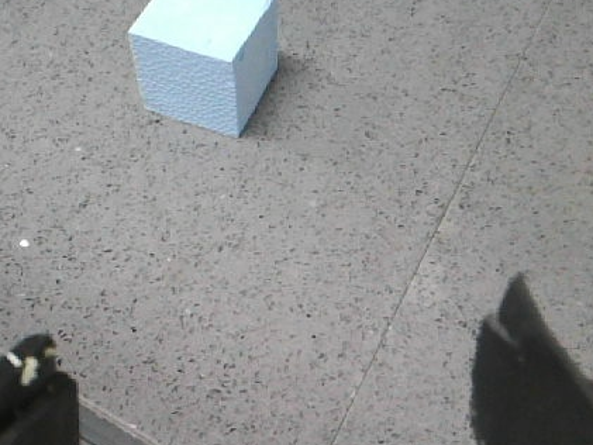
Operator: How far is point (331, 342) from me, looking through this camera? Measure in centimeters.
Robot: 32.1 cm.
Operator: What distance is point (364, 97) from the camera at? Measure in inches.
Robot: 15.9 in.
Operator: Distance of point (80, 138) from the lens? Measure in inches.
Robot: 15.0 in.
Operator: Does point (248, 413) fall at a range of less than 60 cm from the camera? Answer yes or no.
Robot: Yes.
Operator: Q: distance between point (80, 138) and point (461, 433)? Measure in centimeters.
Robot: 24.5 cm.
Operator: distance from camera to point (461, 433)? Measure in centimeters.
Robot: 30.3 cm.
